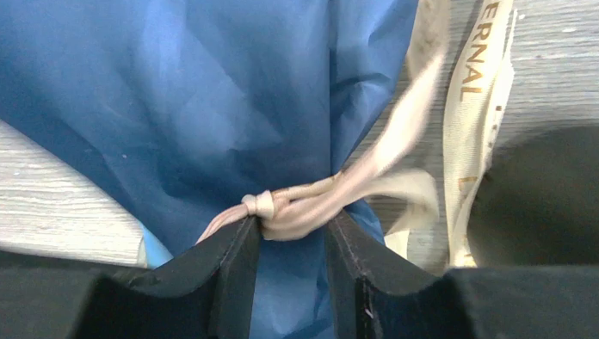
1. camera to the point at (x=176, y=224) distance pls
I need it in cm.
17.8
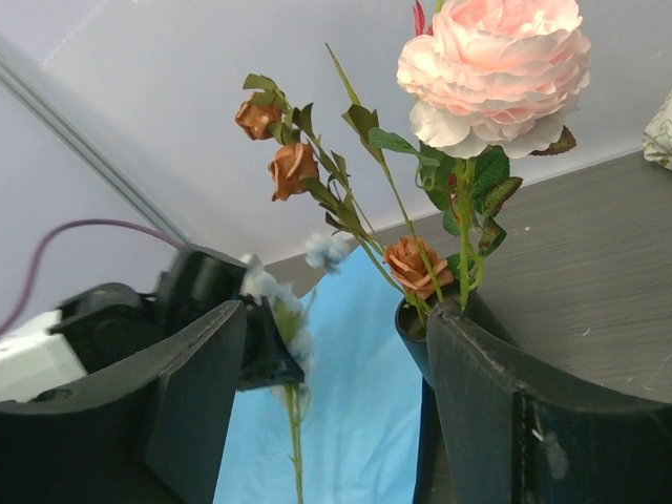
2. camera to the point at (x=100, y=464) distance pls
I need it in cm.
6.2
